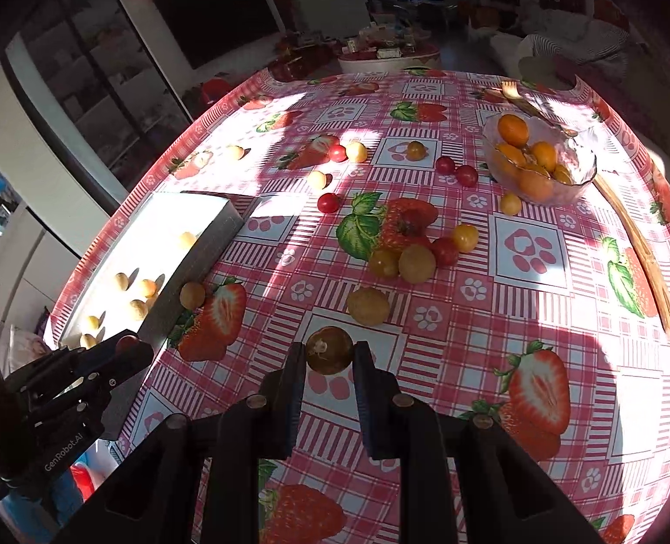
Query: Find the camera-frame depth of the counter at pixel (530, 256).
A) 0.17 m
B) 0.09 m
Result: A
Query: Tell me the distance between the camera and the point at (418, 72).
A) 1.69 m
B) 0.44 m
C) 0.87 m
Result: B
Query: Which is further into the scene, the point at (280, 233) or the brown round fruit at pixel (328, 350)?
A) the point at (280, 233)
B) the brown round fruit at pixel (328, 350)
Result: A
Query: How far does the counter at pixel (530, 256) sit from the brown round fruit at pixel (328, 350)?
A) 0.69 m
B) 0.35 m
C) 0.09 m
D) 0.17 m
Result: D
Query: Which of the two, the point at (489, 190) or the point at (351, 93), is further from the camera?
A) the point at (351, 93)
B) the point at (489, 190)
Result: A
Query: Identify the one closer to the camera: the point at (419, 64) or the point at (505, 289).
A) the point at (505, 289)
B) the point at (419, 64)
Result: A
